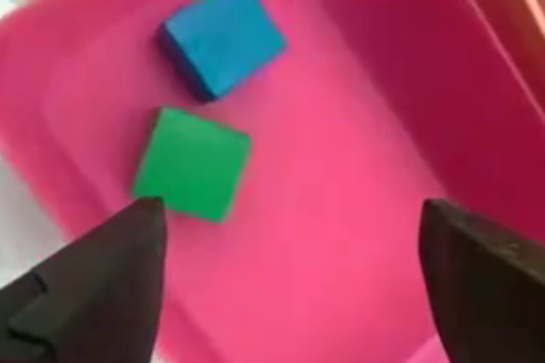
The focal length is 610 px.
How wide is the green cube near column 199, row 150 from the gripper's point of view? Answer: approximately 3.1 cm
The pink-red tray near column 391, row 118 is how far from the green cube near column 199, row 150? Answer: approximately 8.7 cm
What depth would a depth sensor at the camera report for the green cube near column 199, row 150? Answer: approximately 19.2 cm
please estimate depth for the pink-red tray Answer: approximately 23.9 cm
